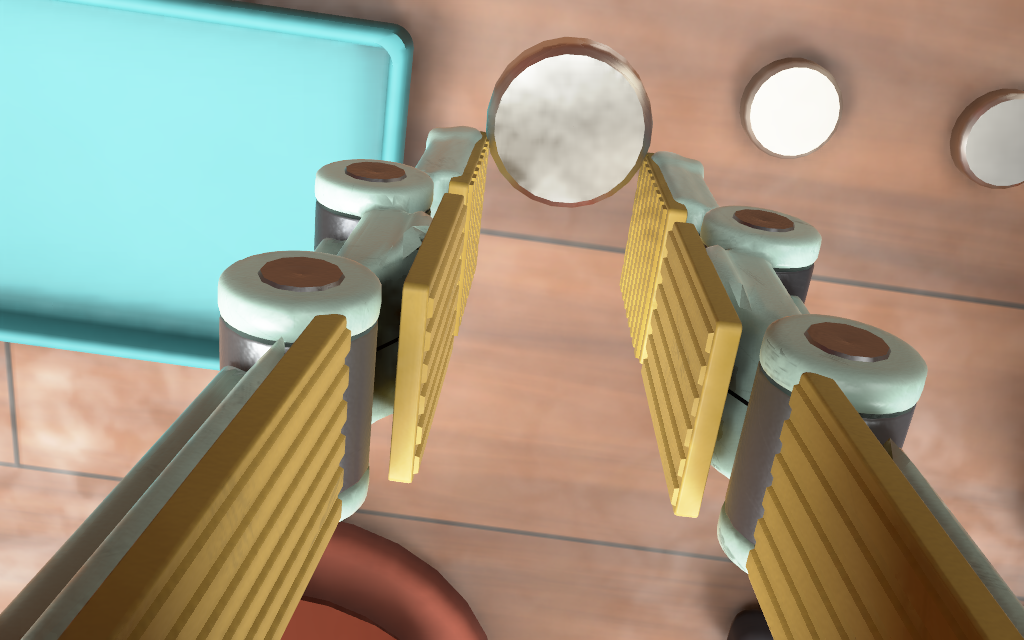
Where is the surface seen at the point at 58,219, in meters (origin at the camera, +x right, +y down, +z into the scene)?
(-0.178, -0.040, 0.383)

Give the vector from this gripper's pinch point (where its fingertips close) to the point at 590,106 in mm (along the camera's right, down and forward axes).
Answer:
(7, -30, 6)

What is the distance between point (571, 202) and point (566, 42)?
34mm

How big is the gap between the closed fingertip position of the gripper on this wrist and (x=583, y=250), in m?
0.189

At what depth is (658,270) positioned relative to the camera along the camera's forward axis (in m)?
0.182

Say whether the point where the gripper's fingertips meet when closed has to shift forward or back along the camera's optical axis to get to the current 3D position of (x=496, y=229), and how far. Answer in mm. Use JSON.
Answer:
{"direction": "forward", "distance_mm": 186}

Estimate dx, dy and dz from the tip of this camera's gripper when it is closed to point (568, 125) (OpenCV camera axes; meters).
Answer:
(0.003, -0.026, 0.007)

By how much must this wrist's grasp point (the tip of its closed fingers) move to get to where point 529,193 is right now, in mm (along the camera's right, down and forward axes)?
(-5, -13, 15)

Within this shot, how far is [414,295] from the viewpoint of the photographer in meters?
0.131

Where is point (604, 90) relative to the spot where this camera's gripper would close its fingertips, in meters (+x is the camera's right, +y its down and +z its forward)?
(0.010, -0.033, 0.004)

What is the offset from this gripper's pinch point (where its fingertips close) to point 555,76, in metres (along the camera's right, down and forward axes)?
(0.000, -0.036, 0.003)

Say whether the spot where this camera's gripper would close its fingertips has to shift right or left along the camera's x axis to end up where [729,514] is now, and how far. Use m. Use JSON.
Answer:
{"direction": "right", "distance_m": 0.021}

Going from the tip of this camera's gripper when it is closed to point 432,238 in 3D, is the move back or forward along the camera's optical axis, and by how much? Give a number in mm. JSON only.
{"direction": "back", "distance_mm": 51}

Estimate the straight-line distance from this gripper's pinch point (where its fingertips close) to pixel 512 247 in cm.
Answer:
18.9

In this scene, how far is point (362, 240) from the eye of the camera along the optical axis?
0.148 m

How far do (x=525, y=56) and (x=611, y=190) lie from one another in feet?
0.112

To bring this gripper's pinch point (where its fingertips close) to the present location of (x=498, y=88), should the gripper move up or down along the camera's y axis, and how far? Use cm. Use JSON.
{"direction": "up", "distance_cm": 3.4}

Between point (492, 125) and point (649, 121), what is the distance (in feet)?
0.110

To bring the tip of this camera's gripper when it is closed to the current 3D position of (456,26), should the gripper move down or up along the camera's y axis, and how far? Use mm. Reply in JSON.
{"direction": "up", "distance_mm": 92}

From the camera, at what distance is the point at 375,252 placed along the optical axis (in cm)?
14.5
